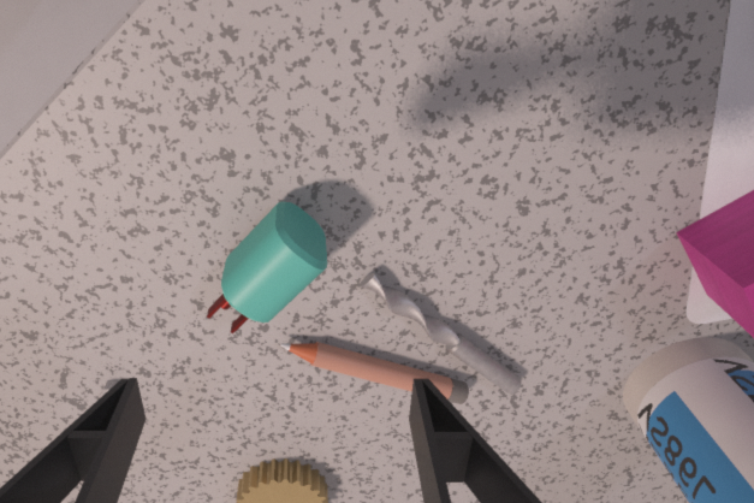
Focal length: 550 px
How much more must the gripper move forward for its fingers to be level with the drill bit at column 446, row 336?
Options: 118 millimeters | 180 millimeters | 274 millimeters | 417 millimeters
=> 118 millimeters
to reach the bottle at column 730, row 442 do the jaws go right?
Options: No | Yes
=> Yes
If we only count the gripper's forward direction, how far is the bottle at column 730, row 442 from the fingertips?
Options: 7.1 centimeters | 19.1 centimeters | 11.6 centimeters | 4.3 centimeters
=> 7.1 centimeters
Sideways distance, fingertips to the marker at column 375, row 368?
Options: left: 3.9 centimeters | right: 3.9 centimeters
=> right: 3.9 centimeters
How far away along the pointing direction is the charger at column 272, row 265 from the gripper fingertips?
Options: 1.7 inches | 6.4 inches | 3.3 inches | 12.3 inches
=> 3.3 inches
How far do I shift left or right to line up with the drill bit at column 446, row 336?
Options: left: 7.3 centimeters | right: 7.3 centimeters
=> right: 7.3 centimeters
